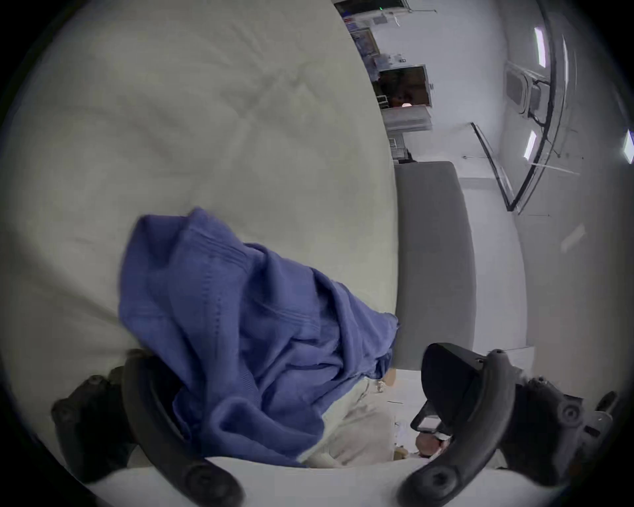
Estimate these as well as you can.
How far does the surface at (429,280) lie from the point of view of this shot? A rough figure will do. About 940 millimetres from the camera.
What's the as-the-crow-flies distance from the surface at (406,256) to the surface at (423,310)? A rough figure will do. About 335 millimetres apart.
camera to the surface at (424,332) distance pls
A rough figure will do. 858 millimetres or so.
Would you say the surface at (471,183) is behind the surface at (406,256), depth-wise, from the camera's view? yes
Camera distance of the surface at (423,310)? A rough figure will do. Roughly 903 millimetres.
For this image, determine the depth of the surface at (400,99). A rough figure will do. Looks like 4957 millimetres.
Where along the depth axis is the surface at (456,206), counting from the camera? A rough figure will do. It's 995 millimetres away.
